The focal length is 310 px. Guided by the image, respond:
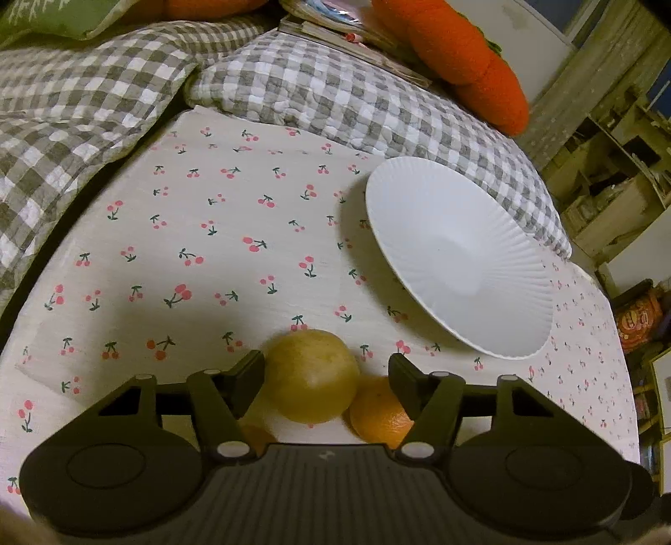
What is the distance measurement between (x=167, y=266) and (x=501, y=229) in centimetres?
31.8

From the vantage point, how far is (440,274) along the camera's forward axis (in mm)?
258

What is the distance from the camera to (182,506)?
4.0 centimetres

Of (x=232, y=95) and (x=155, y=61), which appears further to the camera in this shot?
(x=232, y=95)

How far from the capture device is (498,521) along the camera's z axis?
35 millimetres

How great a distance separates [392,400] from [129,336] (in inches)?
5.91

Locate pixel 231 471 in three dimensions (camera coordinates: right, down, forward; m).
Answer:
(-0.019, 0.037, 0.052)

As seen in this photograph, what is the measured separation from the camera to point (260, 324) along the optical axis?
0.187 metres

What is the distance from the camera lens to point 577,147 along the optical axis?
4.979 ft

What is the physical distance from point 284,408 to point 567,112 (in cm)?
245.4

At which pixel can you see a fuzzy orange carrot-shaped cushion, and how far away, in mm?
(466, 59), 317 mm

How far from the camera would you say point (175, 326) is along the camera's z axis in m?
0.167

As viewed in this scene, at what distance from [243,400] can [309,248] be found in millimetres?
141

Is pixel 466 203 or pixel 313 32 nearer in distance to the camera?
pixel 466 203

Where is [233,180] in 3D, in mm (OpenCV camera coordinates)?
(-77, -88, 240)

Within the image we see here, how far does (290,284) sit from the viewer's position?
8.25 inches

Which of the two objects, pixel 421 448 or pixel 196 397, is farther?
pixel 196 397

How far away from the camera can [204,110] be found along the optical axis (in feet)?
0.914

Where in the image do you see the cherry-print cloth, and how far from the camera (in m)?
(201, 235), 0.205 m

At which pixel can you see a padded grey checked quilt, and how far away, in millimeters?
(319,92), 282 millimeters
